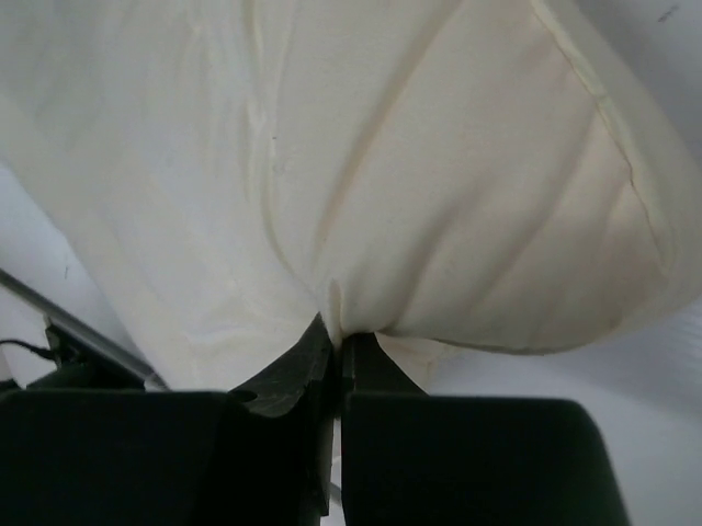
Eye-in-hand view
**The surface at (235, 140) is how far from the camera?
[A] 24 centimeters
[B] 47 centimeters
[C] 94 centimeters**
A

**The surface at (679, 92) is how far from the camera?
[A] 15 centimeters
[B] 7 centimeters
[C] 4 centimeters
[D] 30 centimeters**
A

**The surface at (556, 183) is how far from the camera?
[A] 15 centimeters
[B] 7 centimeters**
A

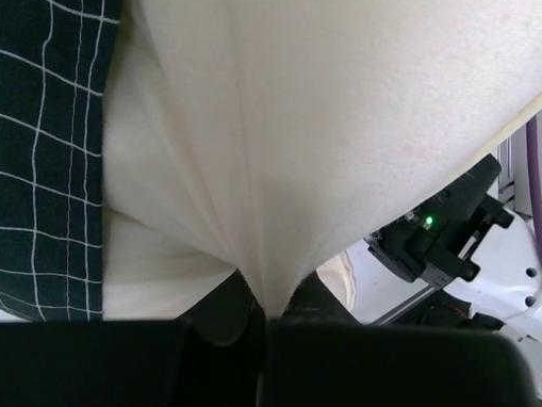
**The surface at (512, 147) is how far from the camera?
[A] 8 centimeters
[B] 34 centimeters
[C] 16 centimeters
[D] 69 centimeters**
D

**The surface at (473, 192) is how far from the camera?
[A] 24 centimeters
[B] 7 centimeters
[C] 4 centimeters
[D] 13 centimeters**
A

**The surface at (512, 222) is how far from the camera?
[A] 16 centimeters
[B] 28 centimeters**
B

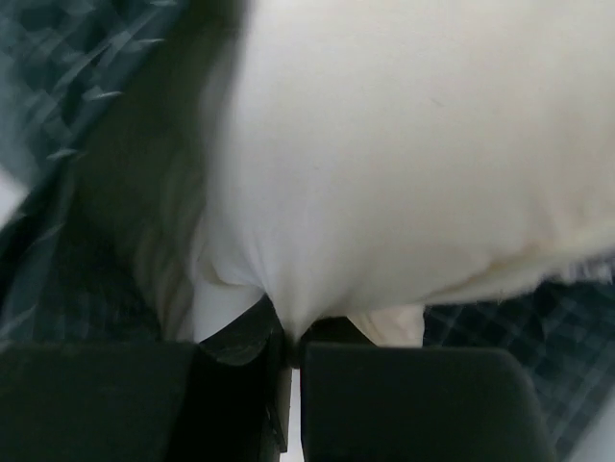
**The surface at (332, 341) is how far from the camera?
[A] 8 centimeters
[B] 17 centimeters**
A

**The surface at (505, 417) is how far from the camera, in cm? No need to be exact.**
3 centimeters

**The surface at (79, 385) is how far from the camera?
[A] 1 centimeter
[B] 3 centimeters
[C] 7 centimeters**
B

